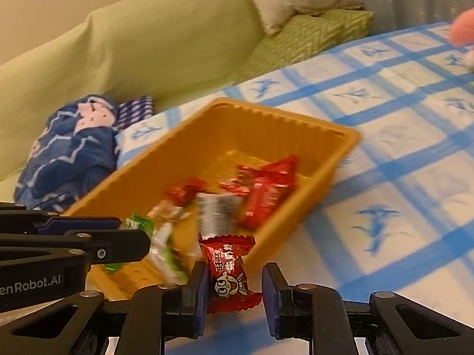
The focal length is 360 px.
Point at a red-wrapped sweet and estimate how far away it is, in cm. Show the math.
Pixel: (229, 275)
Opposite edges: (226, 235), (235, 311)
Span in the image = √((235 − 226)² + (311 − 235)²) = 77 px
Real span ≈ 3.2 cm
Distance = focal length × real span / span in the image = 360 × 3.2 / 77 = 15.0 cm
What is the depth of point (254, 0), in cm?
116.7
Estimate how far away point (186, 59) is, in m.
1.313
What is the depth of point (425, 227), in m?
0.306
